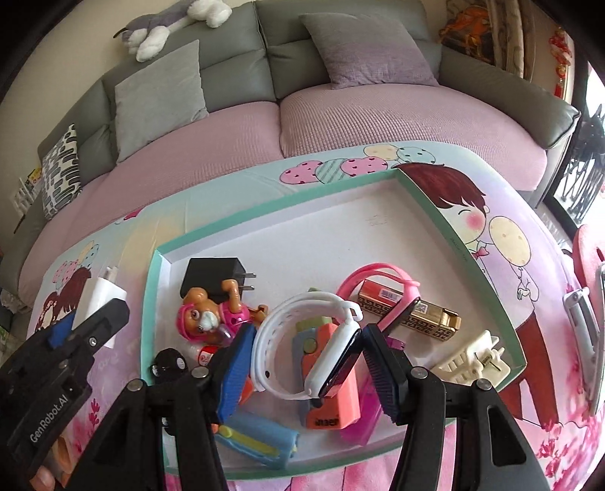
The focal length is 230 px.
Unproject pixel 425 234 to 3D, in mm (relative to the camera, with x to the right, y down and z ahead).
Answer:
(119, -32, 210)

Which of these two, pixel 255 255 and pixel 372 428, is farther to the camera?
pixel 255 255

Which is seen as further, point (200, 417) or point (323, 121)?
point (323, 121)

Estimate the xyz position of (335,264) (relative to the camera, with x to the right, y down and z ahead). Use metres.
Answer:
(0.026, -0.002, 0.208)

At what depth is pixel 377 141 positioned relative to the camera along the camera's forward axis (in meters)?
0.367

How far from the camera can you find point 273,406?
15.1 cm

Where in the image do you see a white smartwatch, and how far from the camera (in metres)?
[333, 359], 0.095 metres

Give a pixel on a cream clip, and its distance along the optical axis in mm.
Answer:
[473, 359], 106 mm

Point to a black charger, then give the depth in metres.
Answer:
(212,276), 0.190 metres

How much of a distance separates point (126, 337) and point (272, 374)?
22.1 centimetres

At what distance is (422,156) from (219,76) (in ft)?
2.650

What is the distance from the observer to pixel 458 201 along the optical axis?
0.222 meters

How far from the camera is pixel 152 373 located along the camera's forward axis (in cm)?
15.1

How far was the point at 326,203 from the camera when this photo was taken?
24.4 centimetres

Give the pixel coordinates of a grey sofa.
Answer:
(235, 45)

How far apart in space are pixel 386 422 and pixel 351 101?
612 mm

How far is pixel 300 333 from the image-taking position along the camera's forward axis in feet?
0.520

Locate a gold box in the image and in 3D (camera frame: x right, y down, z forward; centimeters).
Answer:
[416, 314], at (7.8, 3.4, 15.0)

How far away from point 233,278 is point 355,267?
106 millimetres

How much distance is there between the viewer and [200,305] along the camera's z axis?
0.164 metres

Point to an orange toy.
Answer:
(333, 400)

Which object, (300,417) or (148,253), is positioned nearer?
(300,417)

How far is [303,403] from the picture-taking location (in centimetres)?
13.6
